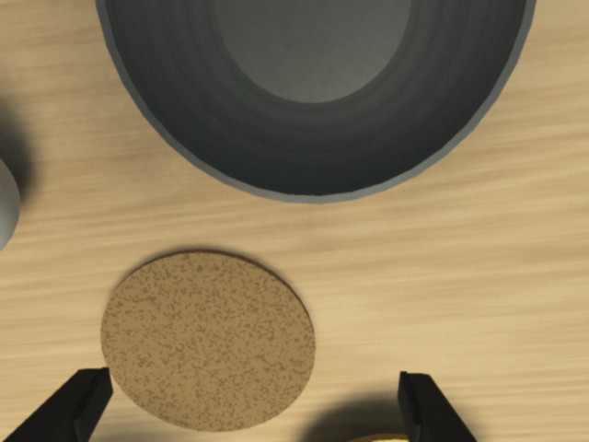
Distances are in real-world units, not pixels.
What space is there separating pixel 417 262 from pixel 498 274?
3.8cm

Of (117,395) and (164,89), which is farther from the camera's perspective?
(117,395)

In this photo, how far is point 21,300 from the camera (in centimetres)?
21.9

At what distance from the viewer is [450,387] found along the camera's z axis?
0.761 ft

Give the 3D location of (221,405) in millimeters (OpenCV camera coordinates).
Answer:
(-37, 94, 234)

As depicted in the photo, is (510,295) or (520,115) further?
(510,295)

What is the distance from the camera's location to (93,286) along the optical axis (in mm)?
215

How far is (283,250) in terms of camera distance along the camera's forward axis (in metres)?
0.21

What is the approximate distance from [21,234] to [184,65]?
4.41 inches

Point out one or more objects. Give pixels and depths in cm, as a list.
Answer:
- coaster [208,341]: 22.0 cm

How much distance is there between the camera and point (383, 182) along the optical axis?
15.7 cm

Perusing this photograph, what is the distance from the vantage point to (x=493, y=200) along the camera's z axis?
7.70 inches

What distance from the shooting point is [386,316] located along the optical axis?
218mm

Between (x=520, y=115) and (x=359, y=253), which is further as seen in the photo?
(x=359, y=253)

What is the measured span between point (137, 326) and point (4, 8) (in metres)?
0.14

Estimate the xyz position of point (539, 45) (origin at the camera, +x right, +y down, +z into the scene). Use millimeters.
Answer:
(93, -66, 173)

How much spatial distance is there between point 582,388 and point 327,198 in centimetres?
17.7

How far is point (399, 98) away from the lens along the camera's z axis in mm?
170
